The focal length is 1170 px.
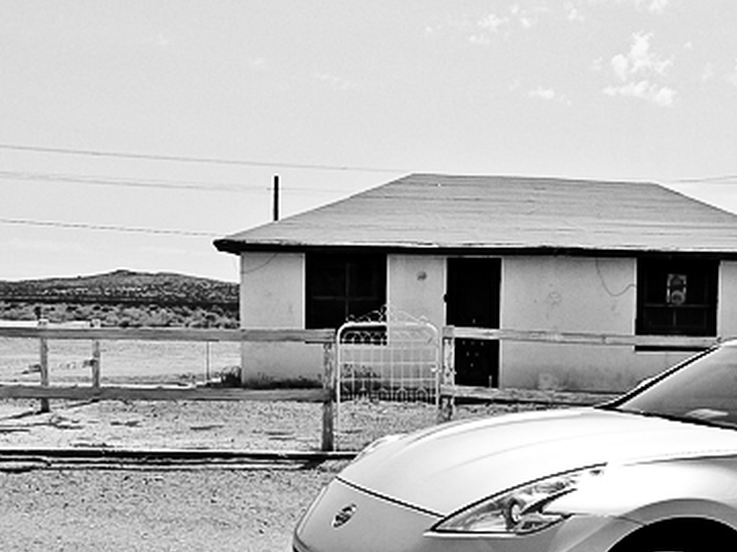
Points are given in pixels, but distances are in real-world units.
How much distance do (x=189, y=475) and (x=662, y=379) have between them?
520cm

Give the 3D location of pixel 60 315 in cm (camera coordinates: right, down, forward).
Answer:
(-1866, 253, 7462)

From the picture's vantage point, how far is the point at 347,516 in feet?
14.5

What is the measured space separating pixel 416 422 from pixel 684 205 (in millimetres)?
13984

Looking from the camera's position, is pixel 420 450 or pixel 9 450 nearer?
pixel 420 450

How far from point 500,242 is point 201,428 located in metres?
9.03

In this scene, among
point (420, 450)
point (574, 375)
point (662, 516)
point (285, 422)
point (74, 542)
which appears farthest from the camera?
point (574, 375)

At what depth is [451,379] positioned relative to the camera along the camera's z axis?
11425mm

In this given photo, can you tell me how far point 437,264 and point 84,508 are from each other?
13515 millimetres

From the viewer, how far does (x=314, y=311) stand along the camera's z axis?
70.5ft

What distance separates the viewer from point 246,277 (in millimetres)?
21436

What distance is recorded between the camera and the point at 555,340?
11922 millimetres

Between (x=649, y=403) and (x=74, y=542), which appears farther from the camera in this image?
(x=74, y=542)

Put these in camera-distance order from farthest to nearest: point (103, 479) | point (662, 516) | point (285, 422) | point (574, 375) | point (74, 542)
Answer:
1. point (574, 375)
2. point (285, 422)
3. point (103, 479)
4. point (74, 542)
5. point (662, 516)

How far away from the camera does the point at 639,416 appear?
5061mm

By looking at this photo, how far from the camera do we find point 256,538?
7.41m

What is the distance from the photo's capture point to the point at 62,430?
13372mm

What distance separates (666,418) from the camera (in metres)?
4.96

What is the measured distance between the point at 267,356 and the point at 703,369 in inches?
644

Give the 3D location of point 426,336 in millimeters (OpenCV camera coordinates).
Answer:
(1028, 1059, 20516)

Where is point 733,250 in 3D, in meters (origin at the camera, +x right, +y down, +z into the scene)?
(6.74, -0.49, 21.13)

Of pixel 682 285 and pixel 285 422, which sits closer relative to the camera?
pixel 285 422

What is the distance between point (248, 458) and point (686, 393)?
5.87 metres
